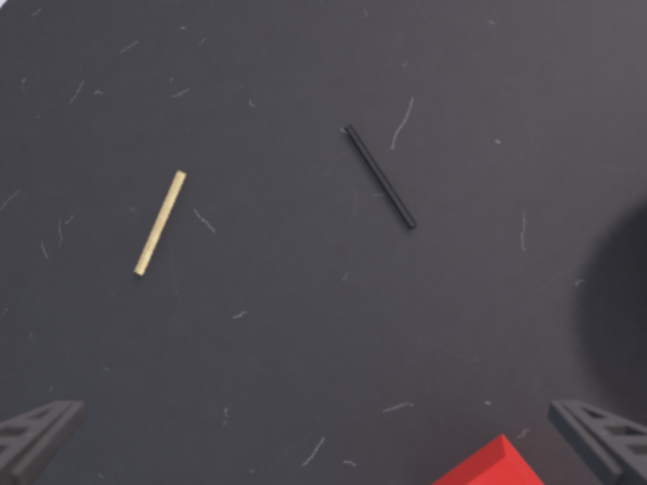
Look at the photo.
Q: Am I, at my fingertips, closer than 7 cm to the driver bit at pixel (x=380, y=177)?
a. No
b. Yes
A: a. No
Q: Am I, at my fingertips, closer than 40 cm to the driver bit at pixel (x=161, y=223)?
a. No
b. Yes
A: b. Yes
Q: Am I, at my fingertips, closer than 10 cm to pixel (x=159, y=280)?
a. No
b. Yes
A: a. No
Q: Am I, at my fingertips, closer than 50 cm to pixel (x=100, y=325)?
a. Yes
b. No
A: a. Yes
